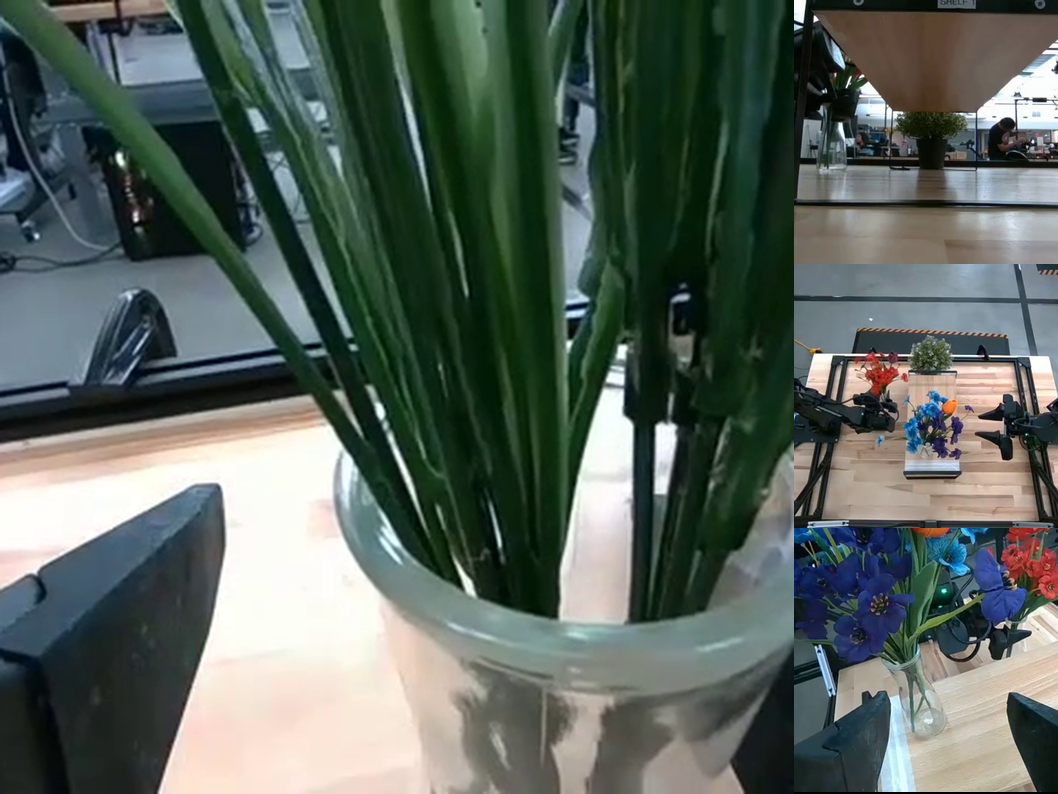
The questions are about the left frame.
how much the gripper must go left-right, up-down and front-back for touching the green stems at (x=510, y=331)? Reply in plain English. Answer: Roughly 0.2 cm right, 3.8 cm up and 3.0 cm back.
